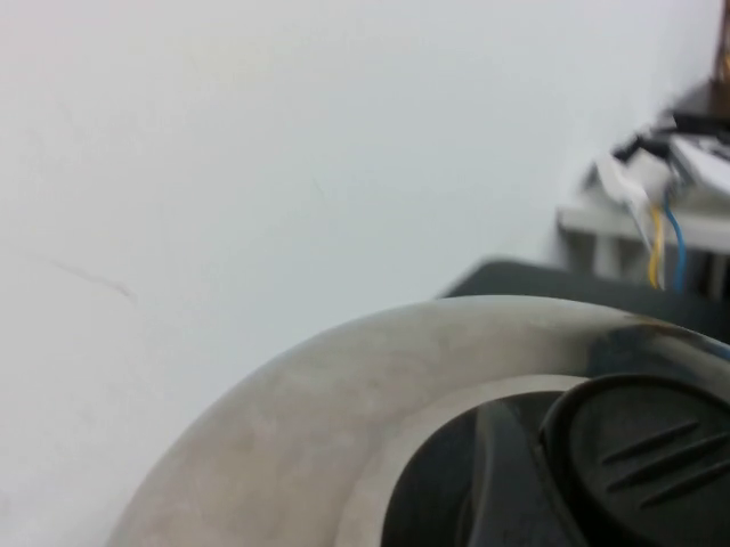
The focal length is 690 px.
Prompt: How far from the camera would you say the spot at (467, 220) is? Roughly is fine.
Response: About 75 centimeters

Prompt: How far from the camera would you say the spot at (394, 268) is? Roughly is fine.
Response: About 67 centimeters

Prompt: How far from the camera would you say the spot at (511, 221) is? Roughly is fine.
Response: About 82 centimeters

Prompt: How far from the camera would you say the spot at (642, 149) is? Roughly is fine.
Response: About 96 centimeters

Prompt: How far from the camera would you say the spot at (540, 525) is? Roughly is fine.
Response: About 8 centimeters

Prompt: How far from the camera would you say the spot at (459, 241) is? Roughly is fine.
Response: About 74 centimeters

Prompt: What's the distance to the spot at (532, 279) from the camera position? Roughly is fine.
Response: About 75 centimeters

